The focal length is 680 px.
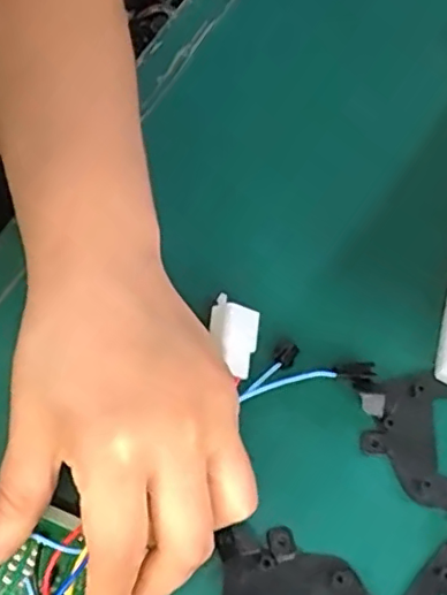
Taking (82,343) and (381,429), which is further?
(381,429)

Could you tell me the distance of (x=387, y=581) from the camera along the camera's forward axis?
276 mm

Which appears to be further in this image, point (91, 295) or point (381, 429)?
point (381, 429)

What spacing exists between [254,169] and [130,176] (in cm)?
34.1

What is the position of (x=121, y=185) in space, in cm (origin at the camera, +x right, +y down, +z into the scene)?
(-4.0, -4.4, 26.6)

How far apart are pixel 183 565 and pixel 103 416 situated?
0.200 ft

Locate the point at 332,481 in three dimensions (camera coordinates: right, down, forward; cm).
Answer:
(4.7, 7.9, 29.0)

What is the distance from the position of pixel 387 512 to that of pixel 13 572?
0.153 meters

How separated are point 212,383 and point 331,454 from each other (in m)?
0.084

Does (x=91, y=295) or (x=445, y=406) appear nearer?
(x=91, y=295)

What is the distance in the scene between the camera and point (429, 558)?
0.281 m

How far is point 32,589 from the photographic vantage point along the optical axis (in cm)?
24.4

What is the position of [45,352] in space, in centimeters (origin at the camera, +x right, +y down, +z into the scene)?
(-6.1, 1.9, 23.1)

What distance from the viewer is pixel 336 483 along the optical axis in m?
0.290

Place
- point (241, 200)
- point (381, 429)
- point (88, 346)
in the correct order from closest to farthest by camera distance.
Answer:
point (88, 346), point (381, 429), point (241, 200)

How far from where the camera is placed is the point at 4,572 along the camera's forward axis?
248mm

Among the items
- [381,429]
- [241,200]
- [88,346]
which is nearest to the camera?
[88,346]

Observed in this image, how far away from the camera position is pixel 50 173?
254 mm

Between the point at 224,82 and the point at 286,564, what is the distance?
44.9cm

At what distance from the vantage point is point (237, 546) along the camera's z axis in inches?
10.37

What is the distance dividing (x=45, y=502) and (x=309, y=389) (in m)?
0.121

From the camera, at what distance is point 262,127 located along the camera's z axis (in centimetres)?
57.7

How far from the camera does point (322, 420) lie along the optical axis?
296 mm
